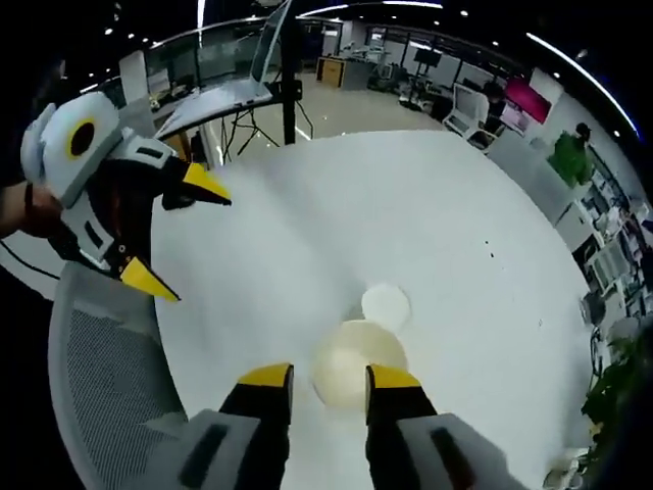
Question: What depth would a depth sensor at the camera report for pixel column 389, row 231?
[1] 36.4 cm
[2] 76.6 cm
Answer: 1

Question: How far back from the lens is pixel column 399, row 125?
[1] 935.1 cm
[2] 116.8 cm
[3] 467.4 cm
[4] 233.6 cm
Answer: 4

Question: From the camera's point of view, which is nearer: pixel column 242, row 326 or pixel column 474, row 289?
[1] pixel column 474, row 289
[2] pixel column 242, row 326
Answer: 2

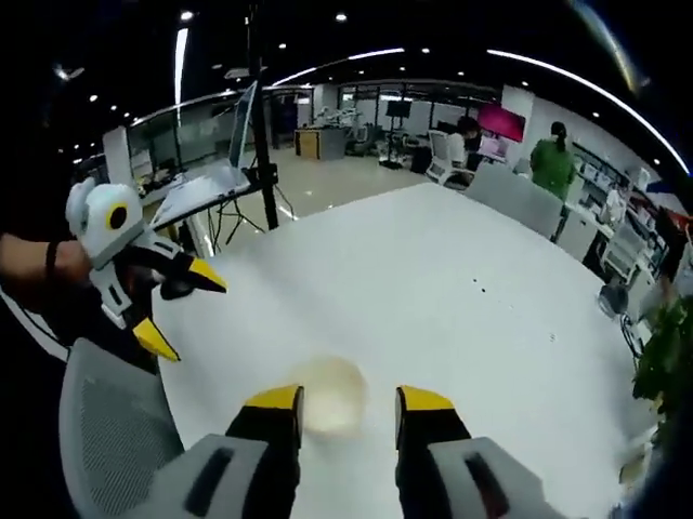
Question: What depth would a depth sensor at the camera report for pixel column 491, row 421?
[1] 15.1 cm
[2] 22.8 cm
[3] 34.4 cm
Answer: 2

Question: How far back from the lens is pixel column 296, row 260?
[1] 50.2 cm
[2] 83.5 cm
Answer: 1

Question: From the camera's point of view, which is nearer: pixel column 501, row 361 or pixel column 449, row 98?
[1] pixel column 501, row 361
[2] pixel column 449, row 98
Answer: 1

